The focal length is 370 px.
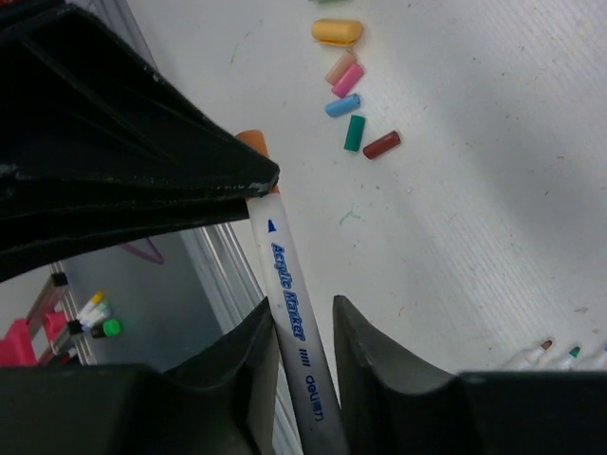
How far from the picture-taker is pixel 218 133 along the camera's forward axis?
12.5 centimetres

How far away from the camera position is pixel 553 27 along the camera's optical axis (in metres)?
0.235

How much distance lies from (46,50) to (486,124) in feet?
0.850

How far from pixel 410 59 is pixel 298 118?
12.0 centimetres

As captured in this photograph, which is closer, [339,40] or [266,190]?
[266,190]

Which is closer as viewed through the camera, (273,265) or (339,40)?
(273,265)

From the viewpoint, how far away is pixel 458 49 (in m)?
0.270

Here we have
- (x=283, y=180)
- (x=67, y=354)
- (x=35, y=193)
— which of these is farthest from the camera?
(x=67, y=354)

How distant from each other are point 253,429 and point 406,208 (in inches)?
10.20

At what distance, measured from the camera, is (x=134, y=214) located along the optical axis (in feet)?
0.397

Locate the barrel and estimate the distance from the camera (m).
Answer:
[289, 275], 0.124 m

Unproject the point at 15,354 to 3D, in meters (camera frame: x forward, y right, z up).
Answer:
(0.850, -0.681, -0.279)

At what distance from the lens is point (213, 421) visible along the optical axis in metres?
0.052

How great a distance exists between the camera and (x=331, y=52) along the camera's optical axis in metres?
0.335

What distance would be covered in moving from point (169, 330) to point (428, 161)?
0.455 metres

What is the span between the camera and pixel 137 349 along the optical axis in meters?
0.625

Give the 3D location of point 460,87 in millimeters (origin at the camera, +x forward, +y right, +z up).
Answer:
(273, 110, 107)

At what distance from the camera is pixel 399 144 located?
1.009 feet
